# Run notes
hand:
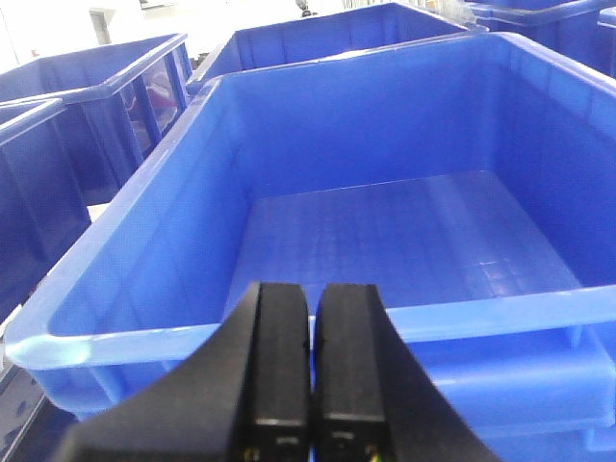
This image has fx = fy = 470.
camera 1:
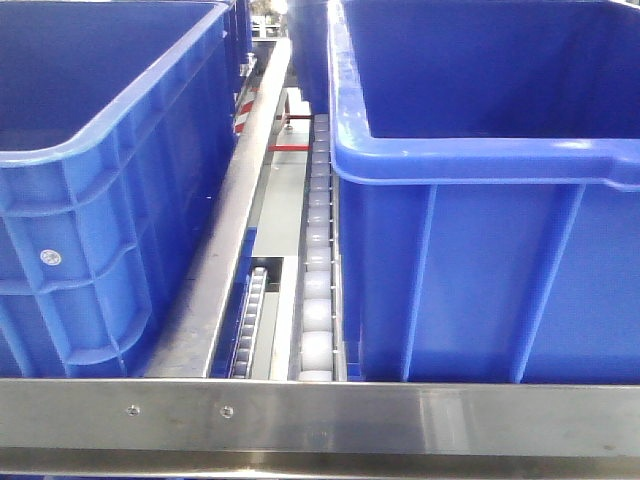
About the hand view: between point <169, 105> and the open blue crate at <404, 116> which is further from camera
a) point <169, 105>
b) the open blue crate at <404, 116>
a)
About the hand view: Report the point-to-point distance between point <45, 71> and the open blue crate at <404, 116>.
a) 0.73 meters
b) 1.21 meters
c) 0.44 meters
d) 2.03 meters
a)
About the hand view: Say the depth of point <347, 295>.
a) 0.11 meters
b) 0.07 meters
a)
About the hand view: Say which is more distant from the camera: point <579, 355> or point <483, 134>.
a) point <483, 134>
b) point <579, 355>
a)
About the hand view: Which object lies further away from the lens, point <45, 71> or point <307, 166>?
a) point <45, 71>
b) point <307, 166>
a)
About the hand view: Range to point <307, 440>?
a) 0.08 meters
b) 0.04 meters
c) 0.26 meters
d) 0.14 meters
a)
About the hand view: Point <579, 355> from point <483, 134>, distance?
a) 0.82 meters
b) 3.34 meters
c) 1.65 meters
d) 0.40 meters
d)
